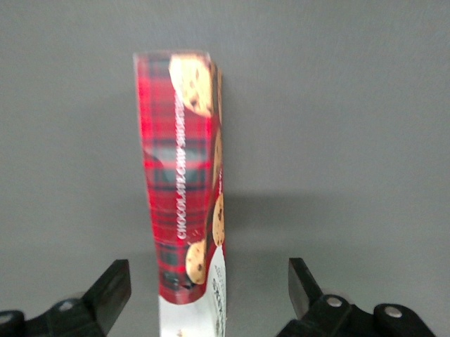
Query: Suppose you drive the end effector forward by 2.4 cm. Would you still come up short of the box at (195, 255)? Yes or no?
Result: no
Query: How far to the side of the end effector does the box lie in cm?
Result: 0.8 left
